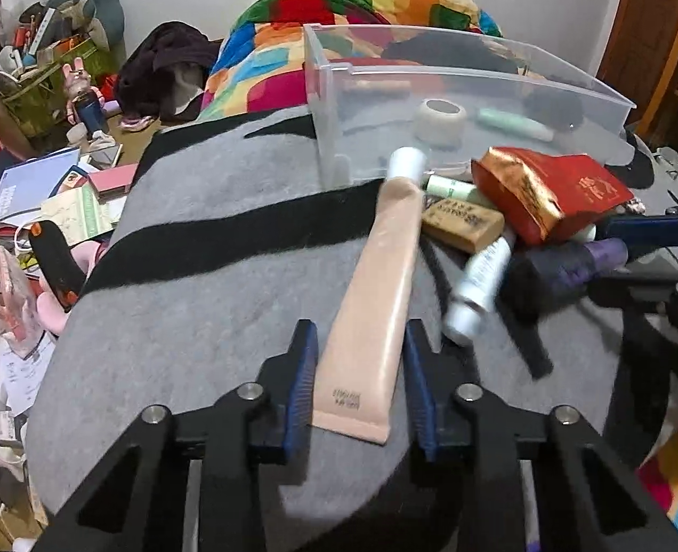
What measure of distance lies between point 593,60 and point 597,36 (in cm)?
20.4

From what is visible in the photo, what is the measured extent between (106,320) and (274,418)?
11.5 cm

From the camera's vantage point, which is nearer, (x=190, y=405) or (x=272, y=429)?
(x=272, y=429)

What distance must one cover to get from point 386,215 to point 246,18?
78.8cm

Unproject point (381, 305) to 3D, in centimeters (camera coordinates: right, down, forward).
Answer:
(1.6, 1.1, 12.3)

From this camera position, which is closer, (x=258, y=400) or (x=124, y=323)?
(x=258, y=400)

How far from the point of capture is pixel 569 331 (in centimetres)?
12.4

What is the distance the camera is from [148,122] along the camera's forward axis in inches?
29.13

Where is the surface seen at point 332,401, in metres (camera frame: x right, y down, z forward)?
(-0.003, 0.043, 0.107)

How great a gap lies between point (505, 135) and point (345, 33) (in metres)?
0.18

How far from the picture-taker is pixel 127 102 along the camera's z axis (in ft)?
2.24

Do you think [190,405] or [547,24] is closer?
[190,405]

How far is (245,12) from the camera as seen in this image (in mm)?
620

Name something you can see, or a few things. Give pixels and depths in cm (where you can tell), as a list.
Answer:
- peach cosmetic tube (374, 313): 12.2 cm
- red foil packet (547, 191): 12.7 cm
- tape roll (441, 114): 16.2 cm
- mint tube (513, 125): 17.2 cm
- clear plastic bin (467, 79)

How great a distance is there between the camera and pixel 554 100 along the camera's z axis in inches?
6.13

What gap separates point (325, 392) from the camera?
0.356 feet

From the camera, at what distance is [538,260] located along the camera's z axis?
12.1 centimetres

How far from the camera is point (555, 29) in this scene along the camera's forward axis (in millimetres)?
1320
